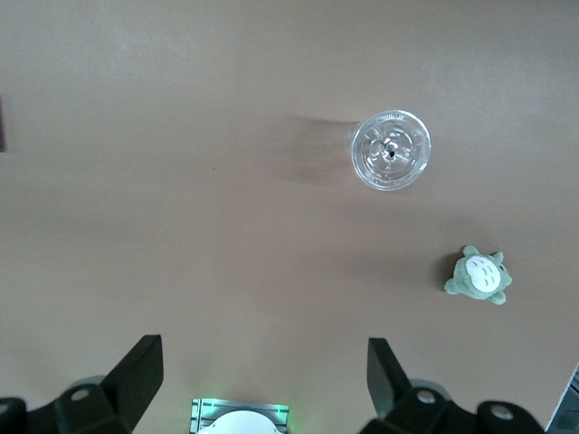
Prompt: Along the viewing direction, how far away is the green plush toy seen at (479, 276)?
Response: Approx. 0.577 m

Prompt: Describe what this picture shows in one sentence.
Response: A robot gripper's two black fingers reach in from the bottom of a view over a plain beige surface, where a round clear container and a small green plush toy with a white belly are lying.

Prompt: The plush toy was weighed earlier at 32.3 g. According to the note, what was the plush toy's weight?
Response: 32.3 g

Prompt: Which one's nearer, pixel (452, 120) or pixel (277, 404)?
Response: Pixel (452, 120)

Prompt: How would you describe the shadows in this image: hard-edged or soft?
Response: The shadows are soft and blurry.

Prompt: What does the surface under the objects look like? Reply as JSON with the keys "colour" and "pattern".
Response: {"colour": "beige", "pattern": "plain"}

